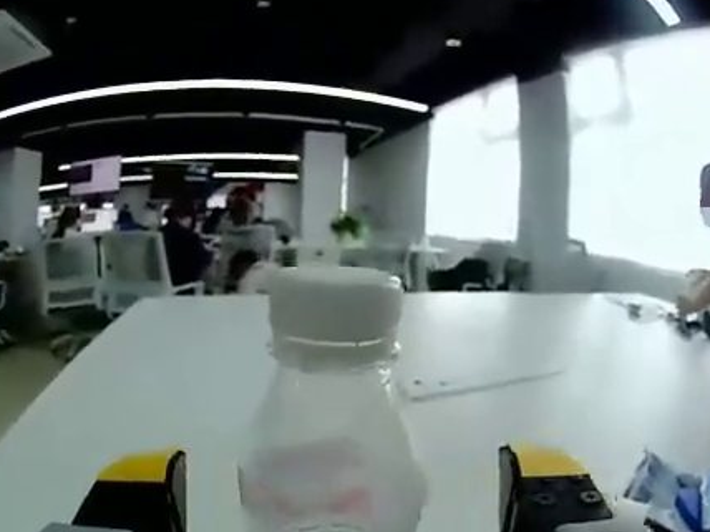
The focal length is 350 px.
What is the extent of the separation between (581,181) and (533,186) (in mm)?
554

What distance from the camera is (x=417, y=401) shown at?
1.229 feet

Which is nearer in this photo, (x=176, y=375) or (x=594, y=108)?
(x=176, y=375)

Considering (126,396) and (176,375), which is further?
(176,375)

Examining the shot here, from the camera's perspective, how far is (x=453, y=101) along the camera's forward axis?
401.4 centimetres

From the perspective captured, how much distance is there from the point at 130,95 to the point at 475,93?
14.416ft

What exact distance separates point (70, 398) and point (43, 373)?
7.626ft

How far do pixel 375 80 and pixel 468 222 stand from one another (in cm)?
208.8

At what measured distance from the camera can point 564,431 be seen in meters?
0.30

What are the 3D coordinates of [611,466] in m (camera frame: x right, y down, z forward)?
(0.249, 0.178, 0.226)

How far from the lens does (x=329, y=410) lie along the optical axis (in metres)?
0.07

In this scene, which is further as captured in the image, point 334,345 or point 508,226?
point 508,226

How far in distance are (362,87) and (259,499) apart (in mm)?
4779

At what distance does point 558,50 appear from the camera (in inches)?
94.02

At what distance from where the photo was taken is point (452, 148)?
13.536ft

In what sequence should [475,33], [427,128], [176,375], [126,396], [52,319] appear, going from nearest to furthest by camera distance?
[126,396], [176,375], [52,319], [475,33], [427,128]

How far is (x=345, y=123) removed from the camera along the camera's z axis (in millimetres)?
5392

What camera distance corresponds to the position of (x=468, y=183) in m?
3.85

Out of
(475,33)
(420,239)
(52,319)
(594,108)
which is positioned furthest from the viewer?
(420,239)

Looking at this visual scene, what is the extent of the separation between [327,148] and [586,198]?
428.0cm

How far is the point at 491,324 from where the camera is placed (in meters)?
0.74

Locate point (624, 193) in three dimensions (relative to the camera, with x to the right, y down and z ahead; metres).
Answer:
(2.014, -0.604, 2.031)

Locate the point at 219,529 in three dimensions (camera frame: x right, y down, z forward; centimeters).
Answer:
(-8.5, 16.7, 16.6)
